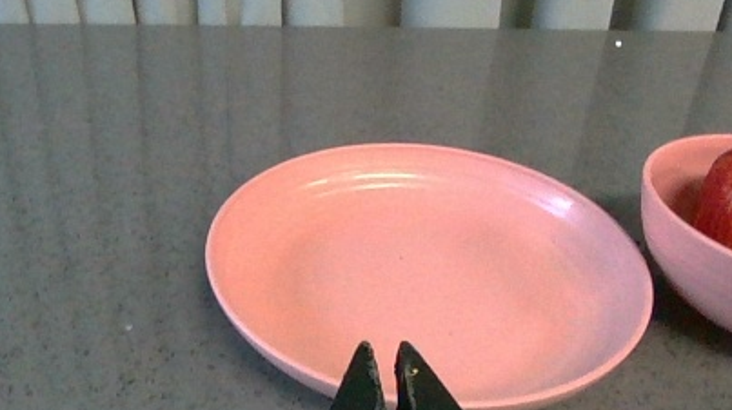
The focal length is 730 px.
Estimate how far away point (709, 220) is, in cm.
32.7
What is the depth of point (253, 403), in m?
0.281
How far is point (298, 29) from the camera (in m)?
0.685
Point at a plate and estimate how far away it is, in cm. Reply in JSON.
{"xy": [456, 253], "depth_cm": 36.2}
